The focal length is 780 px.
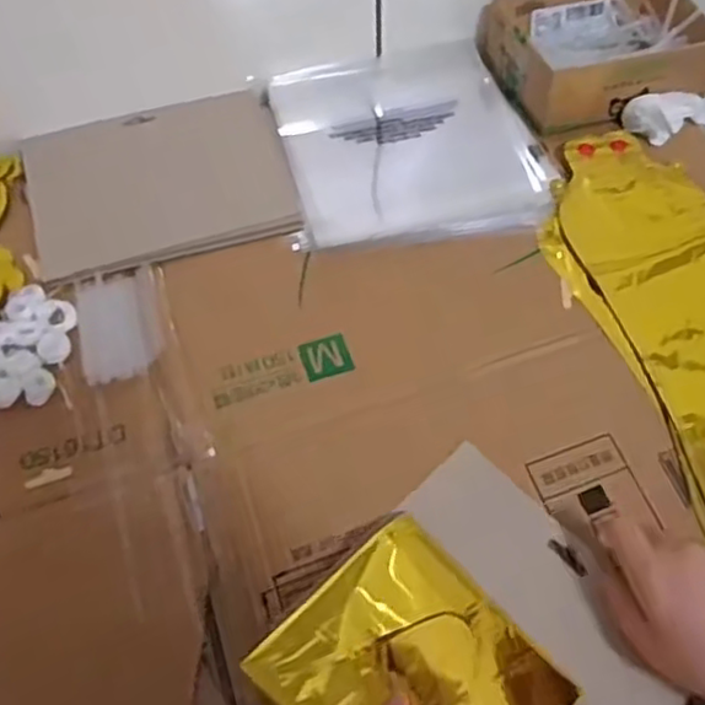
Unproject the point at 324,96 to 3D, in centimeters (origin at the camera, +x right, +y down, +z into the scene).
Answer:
(-2.5, -25.6, 76.3)

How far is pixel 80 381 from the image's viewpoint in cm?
55.7

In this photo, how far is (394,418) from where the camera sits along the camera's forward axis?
1.778 ft

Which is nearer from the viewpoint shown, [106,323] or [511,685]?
[511,685]

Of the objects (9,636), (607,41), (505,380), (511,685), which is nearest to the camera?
(511,685)

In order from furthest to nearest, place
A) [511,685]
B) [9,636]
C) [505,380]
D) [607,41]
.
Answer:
[607,41], [505,380], [9,636], [511,685]

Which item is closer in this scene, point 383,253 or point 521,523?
point 521,523

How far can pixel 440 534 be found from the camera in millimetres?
491

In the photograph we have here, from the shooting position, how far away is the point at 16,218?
25.28 inches

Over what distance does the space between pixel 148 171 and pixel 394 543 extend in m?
0.370

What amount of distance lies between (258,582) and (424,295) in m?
0.231

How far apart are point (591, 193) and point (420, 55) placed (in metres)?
0.236

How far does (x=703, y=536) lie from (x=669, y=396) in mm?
99

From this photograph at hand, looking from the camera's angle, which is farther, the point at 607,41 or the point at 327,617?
the point at 607,41

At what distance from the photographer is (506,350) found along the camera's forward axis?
562 mm

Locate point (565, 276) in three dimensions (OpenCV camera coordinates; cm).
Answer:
(16.9, -6.0, 59.3)

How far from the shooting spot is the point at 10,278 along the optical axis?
1.985 ft

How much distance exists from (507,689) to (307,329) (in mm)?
271

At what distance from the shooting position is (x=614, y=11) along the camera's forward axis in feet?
2.374

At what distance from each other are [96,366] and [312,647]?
9.82 inches

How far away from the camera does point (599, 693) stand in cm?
44.1

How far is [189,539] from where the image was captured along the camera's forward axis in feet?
1.638

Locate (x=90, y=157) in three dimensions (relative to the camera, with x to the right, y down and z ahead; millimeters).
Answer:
(-214, -164, 665)
